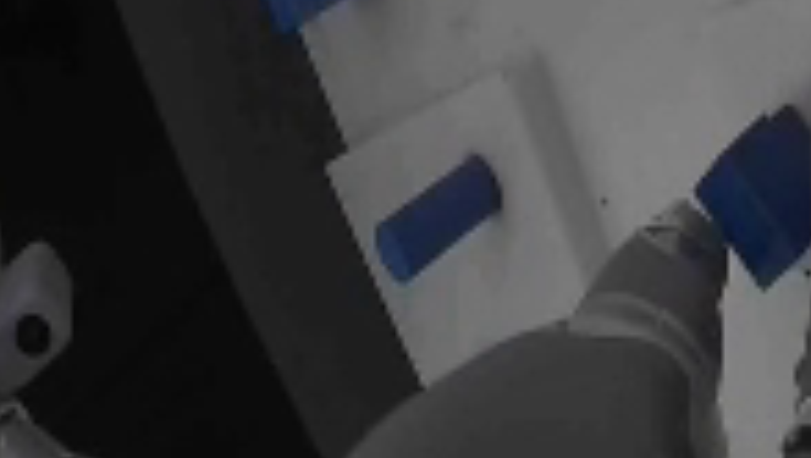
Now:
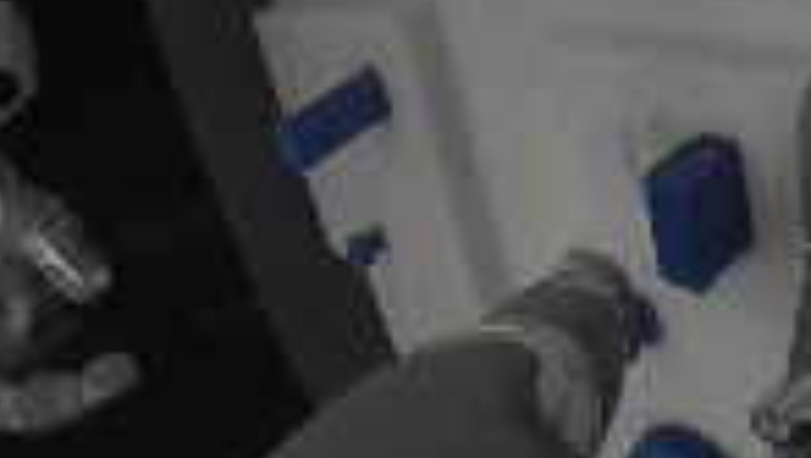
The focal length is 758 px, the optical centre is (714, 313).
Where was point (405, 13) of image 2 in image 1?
[512, 70]
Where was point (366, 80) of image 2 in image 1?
[469, 169]
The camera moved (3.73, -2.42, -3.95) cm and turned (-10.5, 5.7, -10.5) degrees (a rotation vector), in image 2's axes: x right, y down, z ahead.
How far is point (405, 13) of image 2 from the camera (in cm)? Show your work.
In image 1: (512, 70)
Lens distortion: too large to triangulate
Depth by eye ~ 22.4 cm
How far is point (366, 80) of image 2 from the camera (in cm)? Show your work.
In image 1: (469, 169)
Lens distortion: too large to triangulate
Depth by eye ~ 24.2 cm
